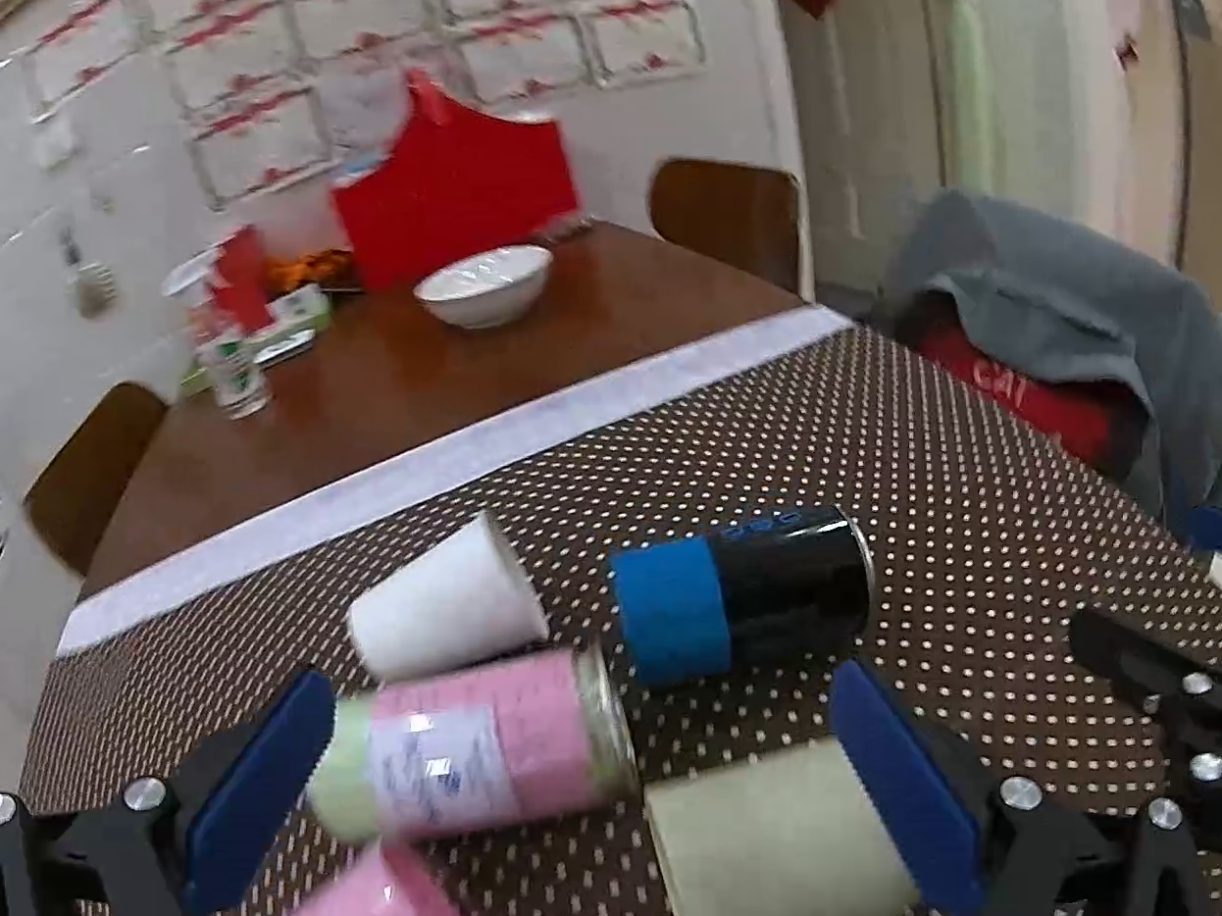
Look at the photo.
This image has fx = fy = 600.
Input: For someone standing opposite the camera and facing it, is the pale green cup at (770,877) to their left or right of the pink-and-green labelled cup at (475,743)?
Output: Left
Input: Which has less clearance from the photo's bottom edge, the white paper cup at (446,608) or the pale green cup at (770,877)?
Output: The pale green cup
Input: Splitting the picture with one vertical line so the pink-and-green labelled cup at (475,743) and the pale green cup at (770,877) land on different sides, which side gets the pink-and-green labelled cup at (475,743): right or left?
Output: Left
